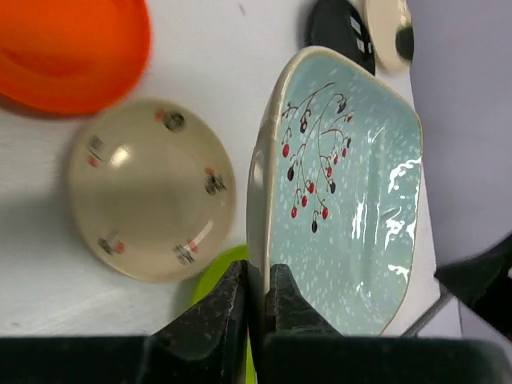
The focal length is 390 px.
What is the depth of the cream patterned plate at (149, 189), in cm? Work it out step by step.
Physical span ≈ 14.9 cm
Edge pixels: (111, 109), (193, 274)
Apparent span = √((193 - 111)² + (274 - 109)²) = 184 px
Distance = focal length × physical span / apparent span = 390 × 14.9 / 184 = 31.6 cm
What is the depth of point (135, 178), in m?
0.323
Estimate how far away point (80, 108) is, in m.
0.280
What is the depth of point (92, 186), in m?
0.298
